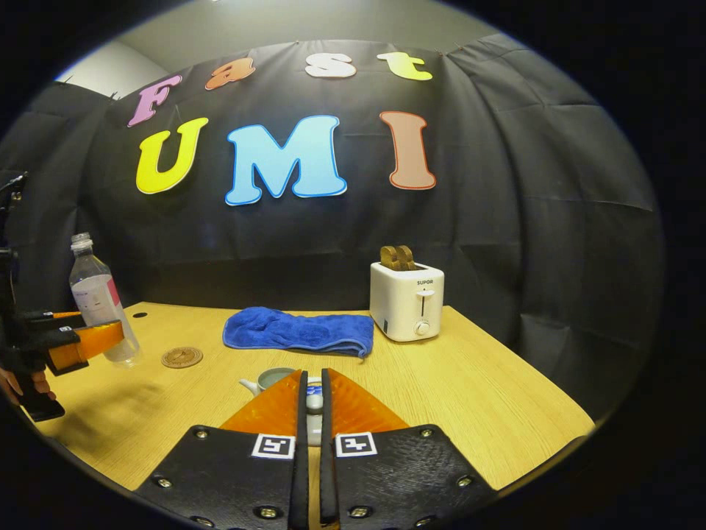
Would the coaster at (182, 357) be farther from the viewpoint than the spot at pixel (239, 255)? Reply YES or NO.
NO
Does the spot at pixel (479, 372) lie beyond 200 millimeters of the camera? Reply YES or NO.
YES
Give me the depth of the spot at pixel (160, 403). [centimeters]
19.6 centimeters
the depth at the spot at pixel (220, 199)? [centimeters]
59.9 centimeters
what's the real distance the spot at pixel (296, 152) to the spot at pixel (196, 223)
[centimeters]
39.5 centimeters
